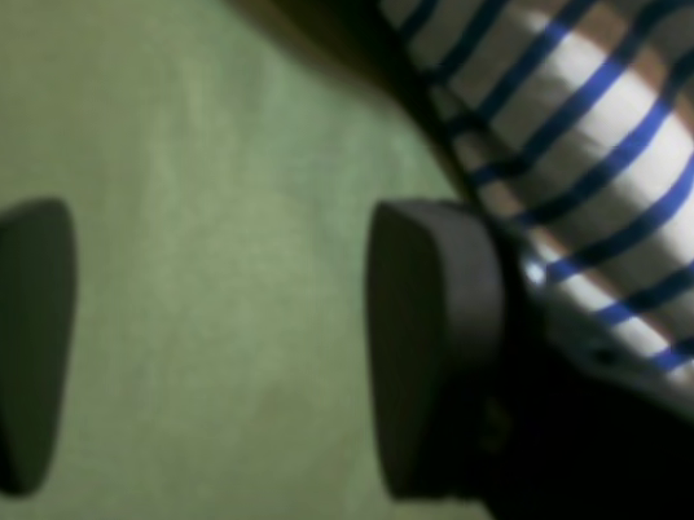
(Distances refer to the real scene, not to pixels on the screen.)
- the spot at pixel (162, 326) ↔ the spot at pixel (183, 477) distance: 4.5 cm
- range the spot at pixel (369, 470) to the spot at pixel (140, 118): 13.0 cm
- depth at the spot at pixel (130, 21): 22.6 cm
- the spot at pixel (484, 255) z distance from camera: 9.0 cm
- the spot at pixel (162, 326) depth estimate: 20.5 cm
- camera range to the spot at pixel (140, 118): 21.9 cm
